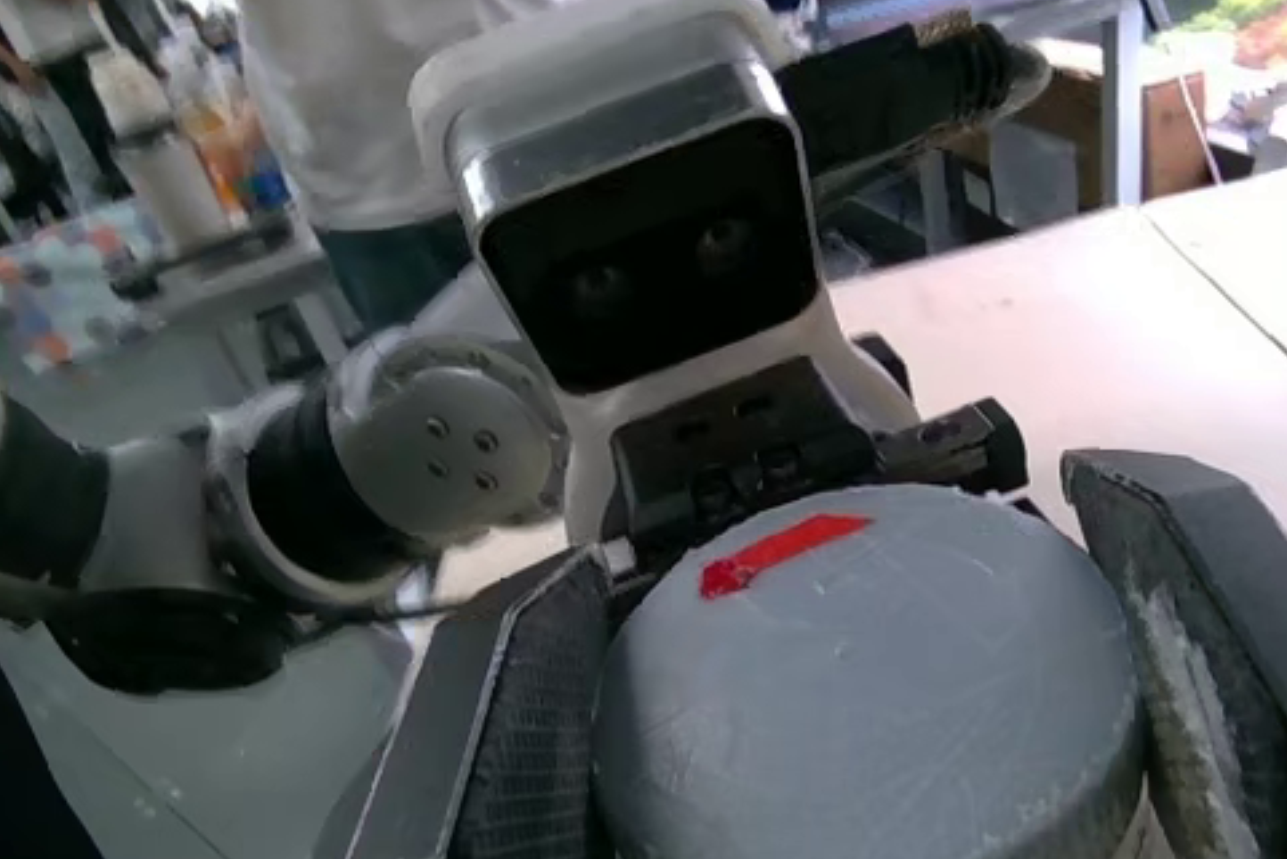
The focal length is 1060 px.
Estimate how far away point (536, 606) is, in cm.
8.5
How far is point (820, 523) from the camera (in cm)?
10.8
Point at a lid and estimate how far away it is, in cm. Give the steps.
Location: (876, 721)
Edges: (598, 734), (1143, 734)
Size in the image = 1143 − 598 = 545 px
Real size ≈ 4.3 cm
Distance from the camera = focal length × real size ÷ size in the image = 1060 × 4.3 ÷ 545 = 8.4 cm
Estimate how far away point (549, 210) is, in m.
0.122
